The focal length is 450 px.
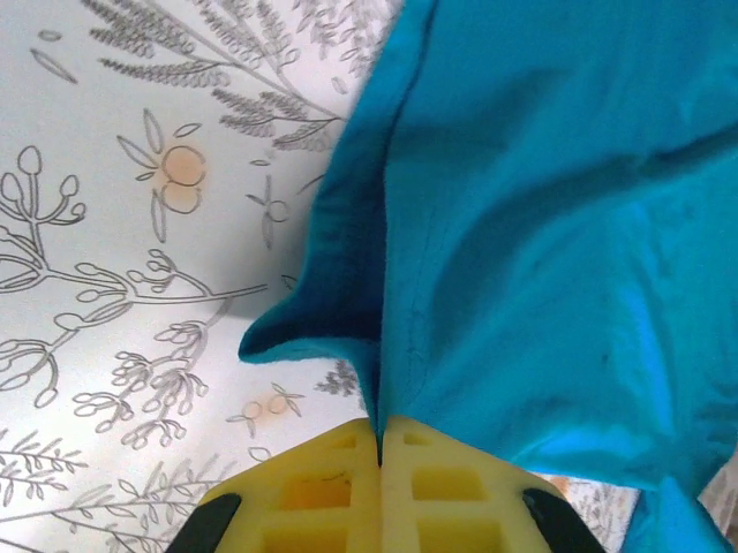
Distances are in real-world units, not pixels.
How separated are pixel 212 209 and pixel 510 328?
150mm

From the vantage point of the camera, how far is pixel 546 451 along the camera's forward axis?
0.258m

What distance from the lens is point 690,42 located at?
26.6 centimetres

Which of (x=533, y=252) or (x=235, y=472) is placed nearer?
(x=235, y=472)

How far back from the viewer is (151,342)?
0.121 m

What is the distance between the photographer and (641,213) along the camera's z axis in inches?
10.75

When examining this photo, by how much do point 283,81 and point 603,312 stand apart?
23.0 centimetres

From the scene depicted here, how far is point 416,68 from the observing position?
15.6 cm

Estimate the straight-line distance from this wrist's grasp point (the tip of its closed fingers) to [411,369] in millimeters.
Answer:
83

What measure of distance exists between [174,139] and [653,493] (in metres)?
0.451

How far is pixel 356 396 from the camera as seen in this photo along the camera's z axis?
0.169 meters

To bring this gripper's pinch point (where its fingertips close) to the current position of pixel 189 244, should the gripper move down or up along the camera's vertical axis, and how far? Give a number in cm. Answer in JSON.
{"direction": "up", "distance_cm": 4.3}

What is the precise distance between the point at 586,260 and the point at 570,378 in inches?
2.73

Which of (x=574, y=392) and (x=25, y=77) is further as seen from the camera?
(x=574, y=392)

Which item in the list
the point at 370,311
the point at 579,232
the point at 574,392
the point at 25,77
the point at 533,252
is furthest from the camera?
the point at 574,392

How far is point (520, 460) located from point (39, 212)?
24.0cm

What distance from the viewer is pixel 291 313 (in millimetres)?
140

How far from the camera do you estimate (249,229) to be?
0.433 feet

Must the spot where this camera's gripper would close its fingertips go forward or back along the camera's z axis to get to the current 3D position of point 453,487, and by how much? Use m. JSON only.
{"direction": "back", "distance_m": 0.021}

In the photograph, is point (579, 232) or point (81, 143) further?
point (579, 232)

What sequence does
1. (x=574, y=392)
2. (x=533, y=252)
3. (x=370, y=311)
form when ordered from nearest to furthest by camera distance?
(x=370, y=311) → (x=533, y=252) → (x=574, y=392)

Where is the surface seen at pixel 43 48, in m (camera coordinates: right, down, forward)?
(-0.071, -0.049, 0.096)

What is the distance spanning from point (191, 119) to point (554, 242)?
17.4 centimetres

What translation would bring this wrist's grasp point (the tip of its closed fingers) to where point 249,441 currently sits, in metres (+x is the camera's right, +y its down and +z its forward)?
(-0.042, 0.019, 0.051)

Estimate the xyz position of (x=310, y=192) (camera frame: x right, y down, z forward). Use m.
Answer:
(-0.020, -0.027, 0.141)

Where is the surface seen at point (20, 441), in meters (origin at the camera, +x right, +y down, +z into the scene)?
(-0.085, 0.040, 0.107)

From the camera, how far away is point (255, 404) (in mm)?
144
